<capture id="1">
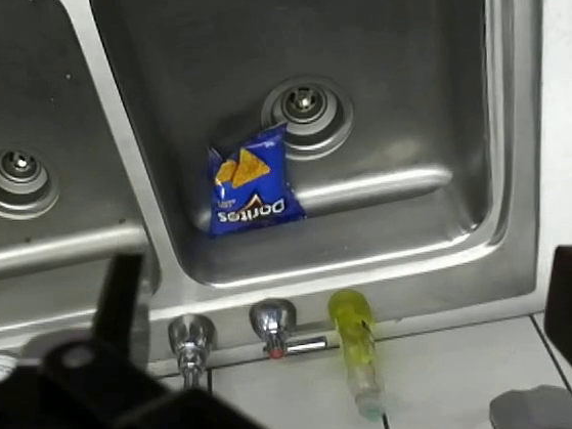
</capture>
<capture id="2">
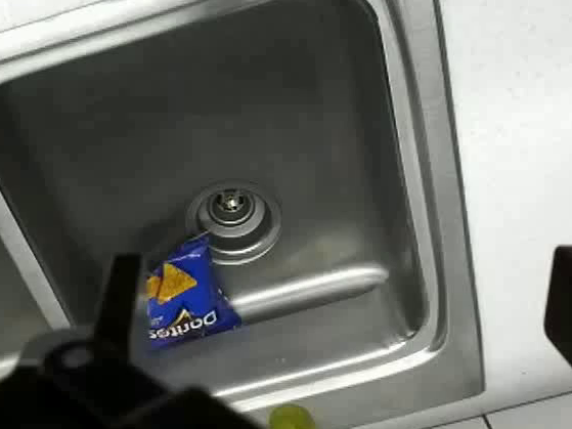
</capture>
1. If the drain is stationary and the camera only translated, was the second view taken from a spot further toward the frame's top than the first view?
yes
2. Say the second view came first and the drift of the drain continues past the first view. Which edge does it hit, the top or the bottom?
the top
